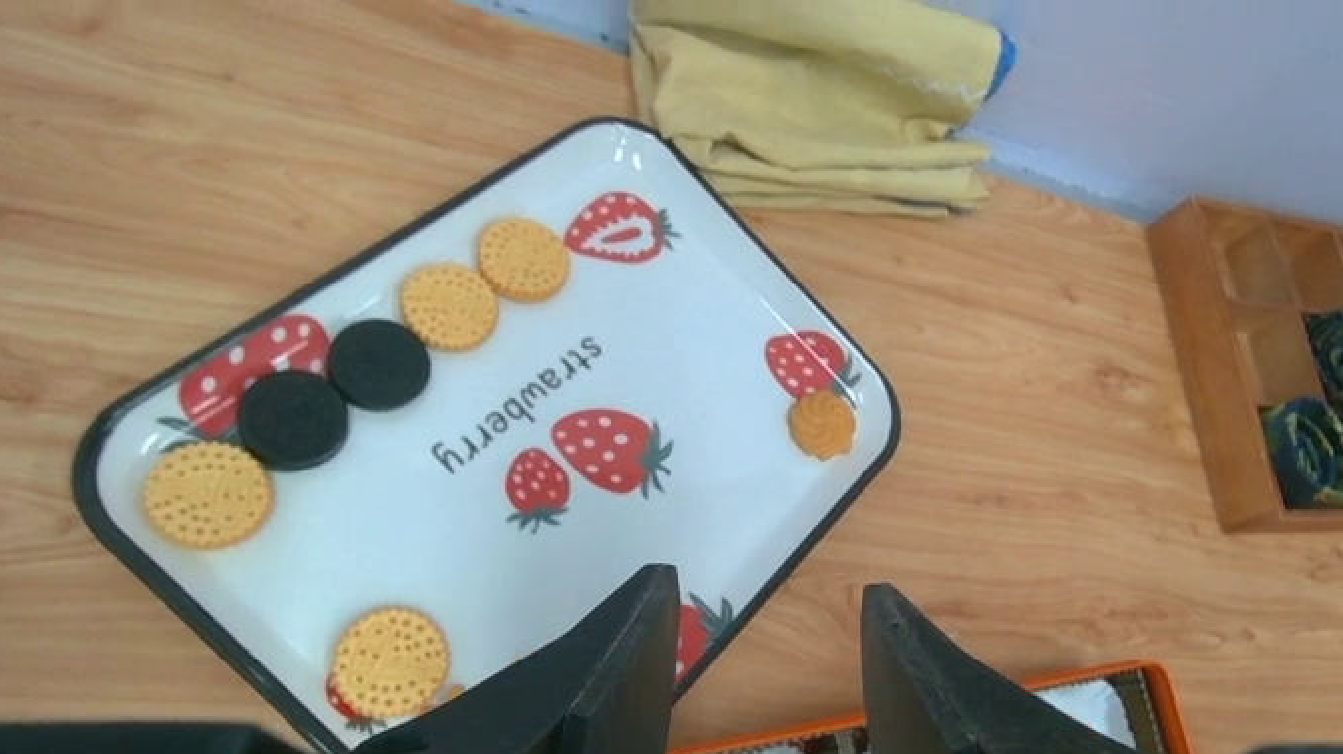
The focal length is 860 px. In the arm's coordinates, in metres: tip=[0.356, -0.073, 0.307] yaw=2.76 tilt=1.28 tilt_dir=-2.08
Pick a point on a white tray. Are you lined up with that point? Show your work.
White tray: pixel (707, 319)
Spot straight below the gripper: (526, 738)
Error right in the picture ~ 0.073 m
Error up in the picture ~ 0.242 m
Picture right, in the arm's axes = (cos(yaw), sin(yaw)) = (cos(2.76), sin(2.76)) = (-0.928, 0.372)
Picture up, in the arm's axes = (-sin(yaw), cos(yaw)) = (-0.372, -0.928)
Move = error right * picture right + error up * picture up = 0.073 * (-0.928, 0.372) + 0.242 * (-0.372, -0.928) = (-0.158, -0.197) m
Target = tip + move = (0.356, -0.073) + (-0.158, -0.197) = (0.198, -0.270) m
Length of the move = sqrt((-0.158)**2 + (-0.197)**2) = 0.253 m
Lined up (within 0.02 m)? 0.253 >= 0.02, so no
